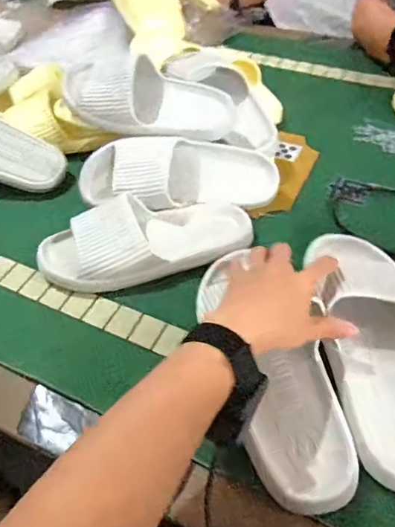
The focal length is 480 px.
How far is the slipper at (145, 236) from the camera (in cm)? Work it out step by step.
Edge pixels: (39, 270), (246, 211)
Physical size across the line of sight: about 26.4 cm
Size in the image = sqrt((246 - 39)^2 + (270 - 211)^2) = 215 px
Distance = focal length * physical size / size in the image = 480 * 26.4 / 215 = 58.9 cm
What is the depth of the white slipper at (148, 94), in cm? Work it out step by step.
Edge pixels: (62, 92), (233, 103)
Physical size across the line of sight: about 24.4 cm
Size in the image = sqrt((233 - 62)^2 + (103 - 92)^2) = 171 px
Distance = focal length * physical size / size in the image = 480 * 24.4 / 171 = 68.5 cm
